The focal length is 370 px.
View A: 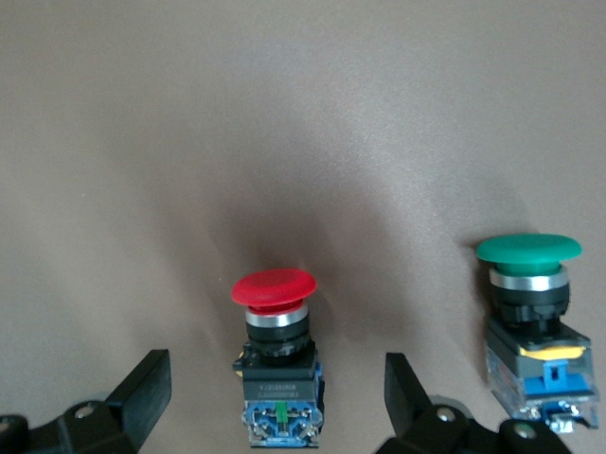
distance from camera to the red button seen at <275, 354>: 16.0cm.
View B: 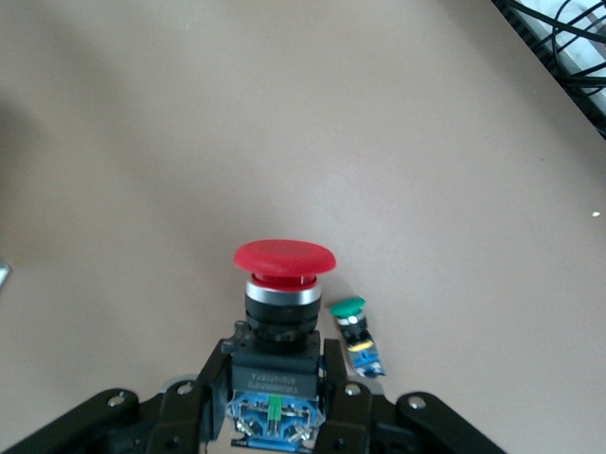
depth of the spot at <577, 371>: 38.4cm.
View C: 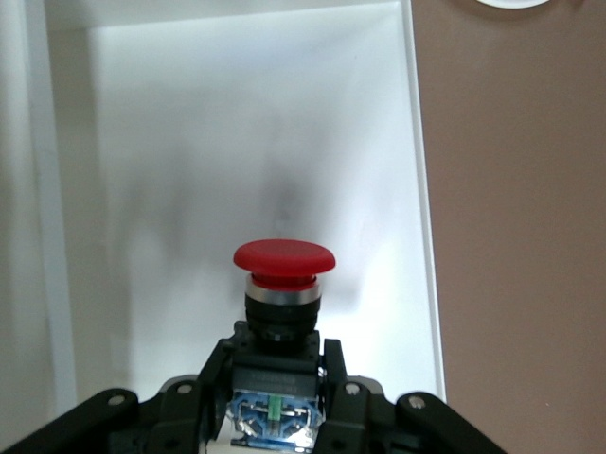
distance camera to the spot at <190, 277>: 21.5cm.
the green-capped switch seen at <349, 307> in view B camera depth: 36.2cm.
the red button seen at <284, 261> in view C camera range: 13.7cm.
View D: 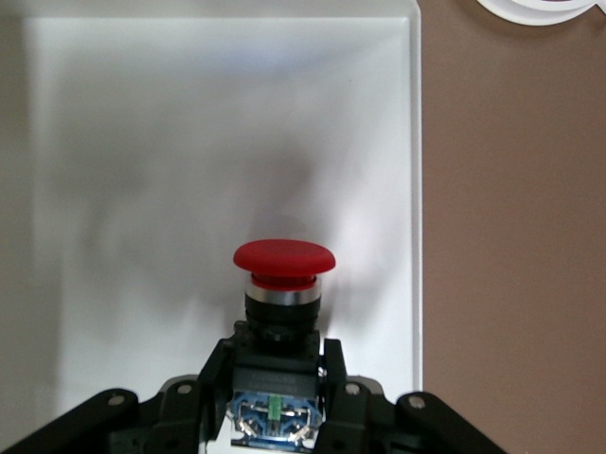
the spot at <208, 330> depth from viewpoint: 18.4cm.
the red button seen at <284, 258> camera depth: 13.9cm.
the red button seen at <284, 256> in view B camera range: 13.5cm.
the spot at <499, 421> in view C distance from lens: 36.0cm.
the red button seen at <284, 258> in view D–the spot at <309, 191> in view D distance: 5.4cm.
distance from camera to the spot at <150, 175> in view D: 17.9cm.
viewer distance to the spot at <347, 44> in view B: 39.8cm.
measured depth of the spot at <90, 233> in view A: 19.1cm.
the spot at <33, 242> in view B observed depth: 40.6cm.
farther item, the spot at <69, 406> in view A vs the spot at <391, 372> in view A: The spot at <69, 406> in view A.
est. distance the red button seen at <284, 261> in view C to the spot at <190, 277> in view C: 10.0cm.
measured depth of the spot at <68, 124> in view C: 21.4cm.
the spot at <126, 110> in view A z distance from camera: 18.3cm.
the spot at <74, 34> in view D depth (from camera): 17.5cm.
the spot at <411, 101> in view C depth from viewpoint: 21.6cm.
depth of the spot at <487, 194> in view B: 39.0cm.
